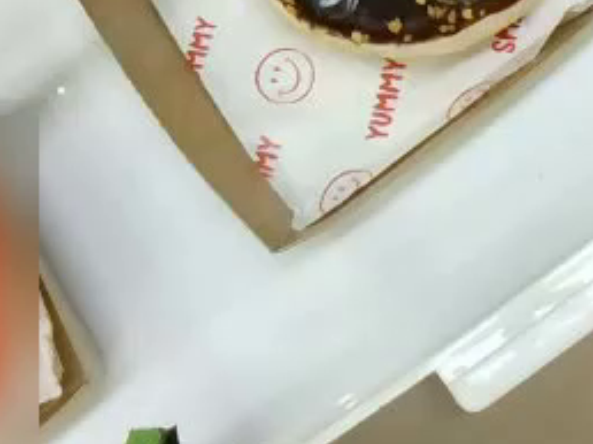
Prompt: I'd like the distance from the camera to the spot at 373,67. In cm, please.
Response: The depth is 24.1 cm.

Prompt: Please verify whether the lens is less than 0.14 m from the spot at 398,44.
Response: No.

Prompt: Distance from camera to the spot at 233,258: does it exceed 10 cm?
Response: Yes.

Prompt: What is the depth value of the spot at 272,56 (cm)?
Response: I'd say 24.9 cm.

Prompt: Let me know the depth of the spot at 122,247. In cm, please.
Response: The depth is 25.8 cm.

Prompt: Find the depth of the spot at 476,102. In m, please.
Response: Maybe 0.219 m.

